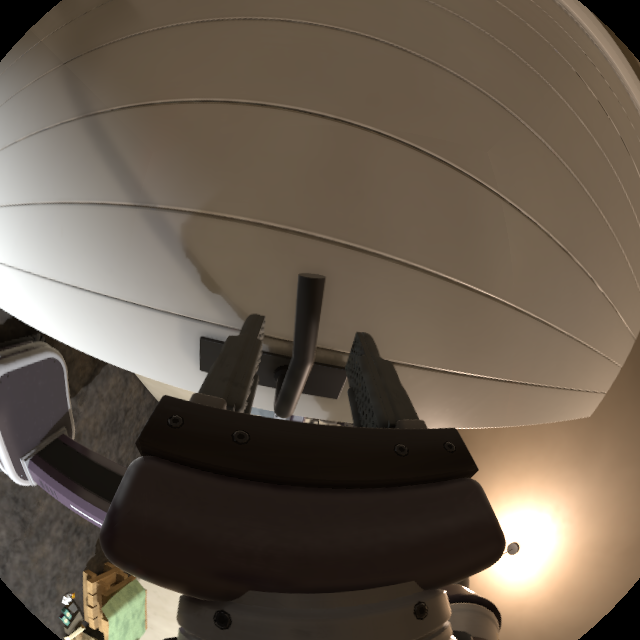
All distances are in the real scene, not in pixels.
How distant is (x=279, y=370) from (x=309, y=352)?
0.082 m

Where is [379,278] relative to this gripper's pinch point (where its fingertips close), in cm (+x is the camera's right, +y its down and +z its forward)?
(5.8, -4.9, 5.0)

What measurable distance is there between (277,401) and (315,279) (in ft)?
0.325

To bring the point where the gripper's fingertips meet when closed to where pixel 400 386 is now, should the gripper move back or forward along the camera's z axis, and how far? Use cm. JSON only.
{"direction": "back", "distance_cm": 4.8}

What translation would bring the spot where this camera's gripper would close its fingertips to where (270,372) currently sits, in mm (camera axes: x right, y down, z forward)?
(-40, 37, 82)

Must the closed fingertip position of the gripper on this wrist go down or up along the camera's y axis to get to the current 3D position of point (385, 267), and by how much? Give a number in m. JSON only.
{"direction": "up", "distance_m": 0.058}

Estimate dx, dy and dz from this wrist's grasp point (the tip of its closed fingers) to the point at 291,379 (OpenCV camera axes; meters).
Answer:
(-0.012, 0.026, 0.012)

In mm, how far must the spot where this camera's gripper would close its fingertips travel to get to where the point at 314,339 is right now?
5

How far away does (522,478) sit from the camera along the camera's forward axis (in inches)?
33.00

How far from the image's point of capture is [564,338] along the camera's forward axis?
0.817 ft

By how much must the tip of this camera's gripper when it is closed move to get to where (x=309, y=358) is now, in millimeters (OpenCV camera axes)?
(1, 10, 5)

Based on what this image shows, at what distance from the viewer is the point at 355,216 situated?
0.180 metres

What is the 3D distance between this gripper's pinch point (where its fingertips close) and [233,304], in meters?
0.092

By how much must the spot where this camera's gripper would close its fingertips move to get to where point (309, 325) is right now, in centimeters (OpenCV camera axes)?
(0.1, -1.1, -0.4)

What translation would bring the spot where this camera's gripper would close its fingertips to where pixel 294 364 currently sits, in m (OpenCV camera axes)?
(-0.009, 0.015, 0.008)

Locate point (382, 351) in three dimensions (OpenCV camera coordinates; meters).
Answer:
(0.061, 0.031, 0.235)

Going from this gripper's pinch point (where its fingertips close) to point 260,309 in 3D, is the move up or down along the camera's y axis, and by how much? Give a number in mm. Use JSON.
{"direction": "up", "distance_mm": 23}

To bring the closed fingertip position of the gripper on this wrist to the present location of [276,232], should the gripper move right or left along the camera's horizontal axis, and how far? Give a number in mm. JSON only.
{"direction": "left", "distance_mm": 26}

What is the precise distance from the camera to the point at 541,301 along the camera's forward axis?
0.219 meters
